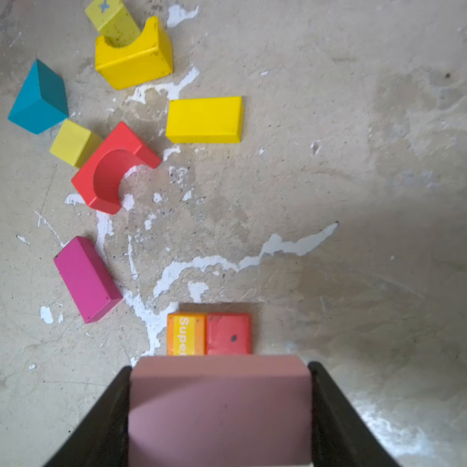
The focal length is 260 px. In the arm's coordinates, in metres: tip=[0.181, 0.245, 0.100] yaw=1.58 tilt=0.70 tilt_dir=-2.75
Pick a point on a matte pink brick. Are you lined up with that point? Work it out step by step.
Matte pink brick: at (220, 408)
Where the gripper would land if it went straight down: (212, 382)
Offset right in the image: about 0.008 m
Offset up in the image: about 0.000 m
Image right, in the arm's axes = (cos(yaw), sin(yaw)) = (cos(1.58), sin(1.58)) = (-0.009, 1.000)
Image up, in the arm's axes = (-sin(yaw), cos(yaw)) = (-1.000, -0.009)
Move = offset right * image right + offset up * image up = 0.008 * (-0.009, 1.000) + 0.000 * (-1.000, -0.009) = (0.000, 0.008) m
New position = tip + move = (0.181, 0.245) + (0.000, 0.008) = (0.181, 0.253) m
Distance to move = sqrt(0.000^2 + 0.008^2) = 0.008 m
Lined up (within 0.02 m)? 0.008 < 0.02, so yes
